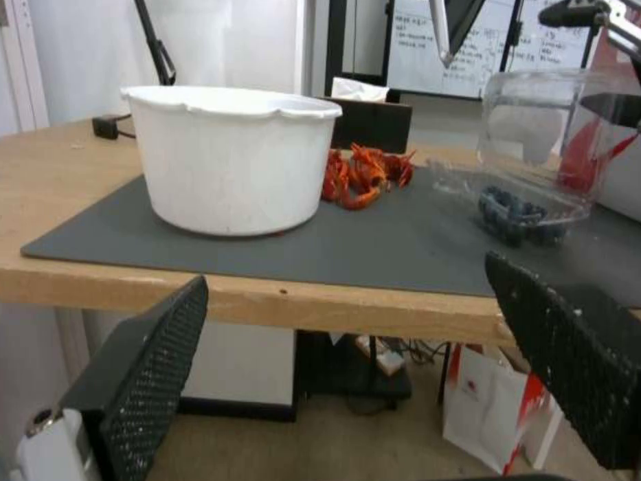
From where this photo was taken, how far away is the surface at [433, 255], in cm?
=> 32
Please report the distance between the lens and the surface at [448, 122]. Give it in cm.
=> 275
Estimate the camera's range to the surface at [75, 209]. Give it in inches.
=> 14
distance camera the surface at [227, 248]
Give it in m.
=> 0.30
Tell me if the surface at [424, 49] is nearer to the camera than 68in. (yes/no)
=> no
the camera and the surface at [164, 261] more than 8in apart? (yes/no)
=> yes
